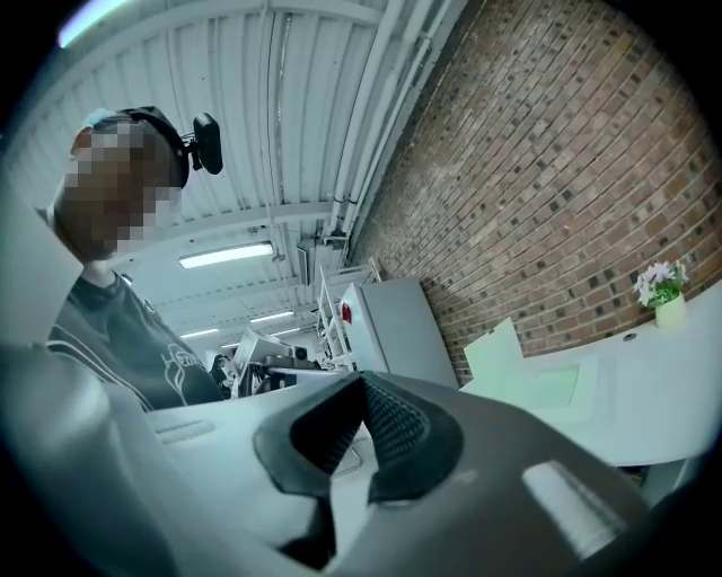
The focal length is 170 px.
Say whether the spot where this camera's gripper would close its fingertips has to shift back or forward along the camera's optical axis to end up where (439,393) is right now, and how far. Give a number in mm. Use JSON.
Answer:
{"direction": "back", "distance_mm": 35}

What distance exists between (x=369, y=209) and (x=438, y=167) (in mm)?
1068

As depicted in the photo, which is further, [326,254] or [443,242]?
[326,254]

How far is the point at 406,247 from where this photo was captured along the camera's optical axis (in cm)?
144.6

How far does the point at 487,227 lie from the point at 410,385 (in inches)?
40.07

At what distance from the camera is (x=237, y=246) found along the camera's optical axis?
1620 millimetres

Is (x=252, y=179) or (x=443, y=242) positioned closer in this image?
(x=443, y=242)

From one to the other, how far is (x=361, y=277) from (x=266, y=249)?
1.168 meters

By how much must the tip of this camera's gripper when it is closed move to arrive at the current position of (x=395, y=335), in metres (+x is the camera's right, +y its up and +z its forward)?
(0.232, -0.245, 0.947)

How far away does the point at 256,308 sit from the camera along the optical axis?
11.795ft

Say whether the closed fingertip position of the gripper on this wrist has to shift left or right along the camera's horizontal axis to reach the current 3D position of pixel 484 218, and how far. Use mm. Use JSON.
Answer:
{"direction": "right", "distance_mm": 680}

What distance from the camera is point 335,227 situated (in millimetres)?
1984

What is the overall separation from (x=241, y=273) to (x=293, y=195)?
180.1 centimetres

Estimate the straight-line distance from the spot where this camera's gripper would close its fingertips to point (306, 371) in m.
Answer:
0.079

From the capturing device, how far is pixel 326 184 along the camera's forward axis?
1803mm

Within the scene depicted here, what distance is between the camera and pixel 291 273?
3.348 metres

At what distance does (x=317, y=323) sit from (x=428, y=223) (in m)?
2.893

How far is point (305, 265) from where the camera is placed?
273.2cm

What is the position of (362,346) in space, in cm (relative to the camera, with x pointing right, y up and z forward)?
(1.8, -39.9, 113.5)

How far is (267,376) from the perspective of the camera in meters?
0.177

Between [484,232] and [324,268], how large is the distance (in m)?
1.409

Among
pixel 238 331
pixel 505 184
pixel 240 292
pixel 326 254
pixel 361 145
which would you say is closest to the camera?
pixel 505 184

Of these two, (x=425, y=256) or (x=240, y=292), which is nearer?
(x=425, y=256)

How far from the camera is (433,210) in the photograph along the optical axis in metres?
1.077

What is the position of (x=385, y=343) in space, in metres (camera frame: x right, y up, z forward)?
(0.154, -0.335, 1.012)

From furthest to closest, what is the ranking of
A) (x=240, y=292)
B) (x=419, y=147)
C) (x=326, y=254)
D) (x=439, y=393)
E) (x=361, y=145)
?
1. (x=240, y=292)
2. (x=326, y=254)
3. (x=361, y=145)
4. (x=419, y=147)
5. (x=439, y=393)

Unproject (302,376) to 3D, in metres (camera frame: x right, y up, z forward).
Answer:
(-0.057, -0.088, 0.155)
